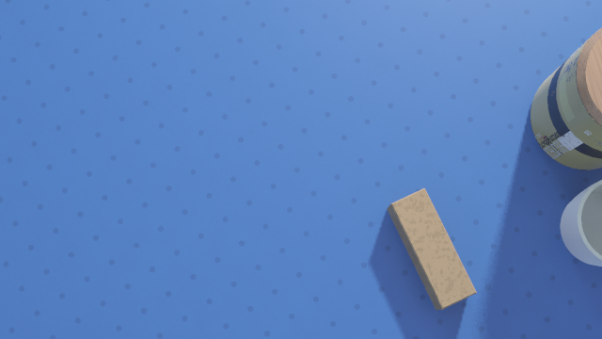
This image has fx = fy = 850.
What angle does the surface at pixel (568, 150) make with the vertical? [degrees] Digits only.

0

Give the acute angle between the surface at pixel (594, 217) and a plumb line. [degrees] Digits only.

90

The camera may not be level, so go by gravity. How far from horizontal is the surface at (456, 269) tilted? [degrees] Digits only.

0

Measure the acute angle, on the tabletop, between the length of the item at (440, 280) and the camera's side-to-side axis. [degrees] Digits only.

65

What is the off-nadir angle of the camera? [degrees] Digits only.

9

